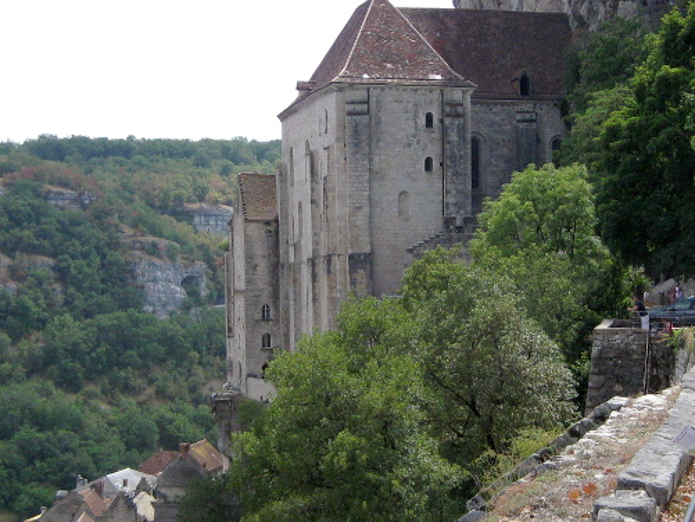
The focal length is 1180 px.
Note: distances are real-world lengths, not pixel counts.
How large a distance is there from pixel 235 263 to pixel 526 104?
16300 mm

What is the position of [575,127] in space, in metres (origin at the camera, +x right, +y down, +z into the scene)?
(8.45, -4.97, 43.49)

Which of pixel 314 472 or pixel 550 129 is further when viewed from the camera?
pixel 550 129

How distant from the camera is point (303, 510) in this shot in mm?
23068

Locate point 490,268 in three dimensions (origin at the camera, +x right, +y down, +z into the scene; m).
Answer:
(3.80, 0.20, 31.28)

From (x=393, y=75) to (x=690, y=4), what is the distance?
44.7ft

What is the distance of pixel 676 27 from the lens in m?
34.7

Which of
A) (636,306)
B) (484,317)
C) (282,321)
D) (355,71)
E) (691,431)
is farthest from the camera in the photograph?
(282,321)

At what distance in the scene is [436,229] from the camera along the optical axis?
150ft

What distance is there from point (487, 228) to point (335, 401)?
14551mm

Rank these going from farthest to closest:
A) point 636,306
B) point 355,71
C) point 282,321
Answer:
1. point 282,321
2. point 355,71
3. point 636,306

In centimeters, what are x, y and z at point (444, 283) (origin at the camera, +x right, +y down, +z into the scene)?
(253, 59, 3058)

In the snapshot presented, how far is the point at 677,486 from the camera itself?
7.94m

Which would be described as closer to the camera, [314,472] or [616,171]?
[314,472]

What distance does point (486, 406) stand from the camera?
24.2 metres

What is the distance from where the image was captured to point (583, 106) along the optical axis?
47.1 meters

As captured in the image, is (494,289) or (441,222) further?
(441,222)

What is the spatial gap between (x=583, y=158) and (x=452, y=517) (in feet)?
72.4

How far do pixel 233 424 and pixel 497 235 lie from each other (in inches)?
784

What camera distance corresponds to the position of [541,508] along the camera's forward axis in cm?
867

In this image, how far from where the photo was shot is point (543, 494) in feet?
29.7

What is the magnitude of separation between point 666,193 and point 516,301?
9194 millimetres

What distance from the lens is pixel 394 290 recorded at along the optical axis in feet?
149
